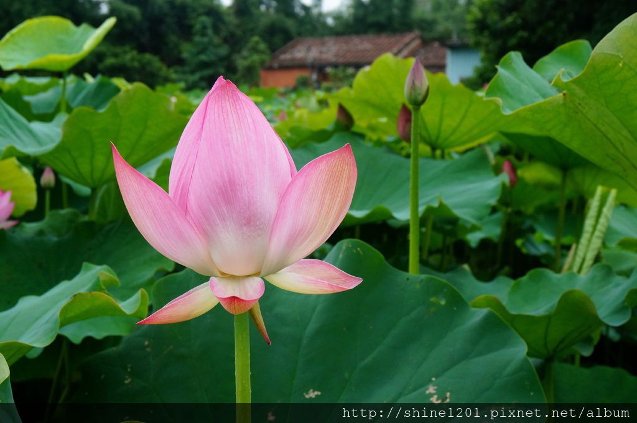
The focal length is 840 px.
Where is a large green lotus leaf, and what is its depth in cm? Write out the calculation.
Pixel: (325, 345)
Edge pixels: (86, 361), (519, 339)
Span in pixels = √((519 − 86)² + (361 − 339)²) = 434 px
Actual span ≈ 38.0 cm
Distance from the camera = focal length × actual span / span in pixels = 840 × 38.0 / 434 = 73.5 cm
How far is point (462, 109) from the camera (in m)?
0.811
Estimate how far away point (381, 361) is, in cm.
73.8
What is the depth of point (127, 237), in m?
0.785
